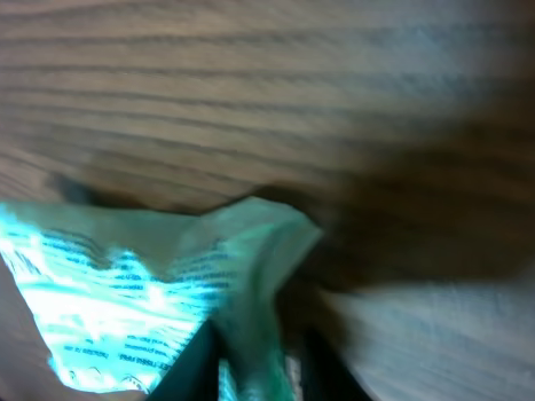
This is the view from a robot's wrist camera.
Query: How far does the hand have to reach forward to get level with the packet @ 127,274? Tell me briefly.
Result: About 15 mm.
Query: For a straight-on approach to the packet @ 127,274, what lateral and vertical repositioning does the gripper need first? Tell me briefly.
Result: Just 40 mm to the left and 9 mm up.
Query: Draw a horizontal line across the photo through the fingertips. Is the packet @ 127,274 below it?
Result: No.
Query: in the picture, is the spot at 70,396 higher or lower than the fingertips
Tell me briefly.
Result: In the picture, the spot at 70,396 appears lower than the fingertips.
